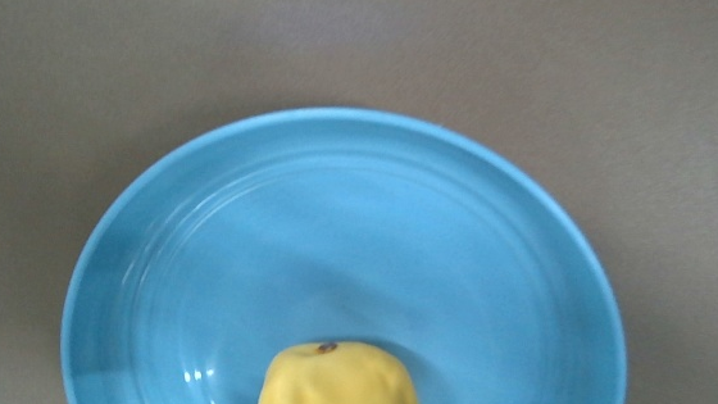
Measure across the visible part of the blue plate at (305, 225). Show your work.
Physical size: about 18.9 cm
Edges: (63, 334), (621, 334)
Size in pixels = 621 - 63 = 558 px
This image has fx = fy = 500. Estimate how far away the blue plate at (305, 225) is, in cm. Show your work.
Depth = focal length * physical size / size in pixels = 500 * 18.9 / 558 = 16.9 cm
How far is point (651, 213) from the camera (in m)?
0.17
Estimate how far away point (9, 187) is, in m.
0.18
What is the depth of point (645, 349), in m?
0.19
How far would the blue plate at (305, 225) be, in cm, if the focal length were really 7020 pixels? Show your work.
Depth = focal length * physical size / size in pixels = 7020 * 18.9 / 558 = 237.8 cm
